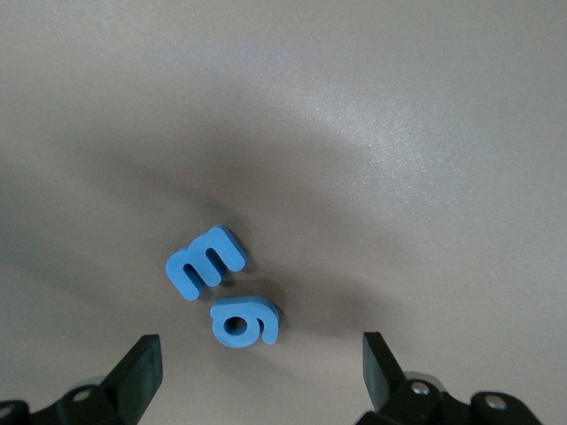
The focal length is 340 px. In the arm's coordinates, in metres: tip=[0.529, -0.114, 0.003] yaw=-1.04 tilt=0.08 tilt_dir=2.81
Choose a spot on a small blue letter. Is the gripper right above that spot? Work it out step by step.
Small blue letter: at (254, 310)
Where the gripper would land: (264, 333)
Offset right in the image ≈ -0.005 m
Offset up in the image ≈ 0.012 m
Image right, in the arm's axes = (cos(yaw), sin(yaw)) = (cos(-1.04), sin(-1.04)) = (0.506, -0.862)
Image up, in the arm's axes = (-sin(yaw), cos(yaw)) = (0.862, 0.506)
Move = offset right × image right + offset up × image up = -0.005 × (0.506, -0.862) + 0.012 × (0.862, 0.506) = (0.008, 0.010) m
New position = tip + move = (0.529, -0.114) + (0.008, 0.010) = (0.537, -0.104) m
Length of the move = √(0.008² + 0.010²) = 0.013 m
Lined up (within 0.02 m)? 0.013 < 0.02, so yes
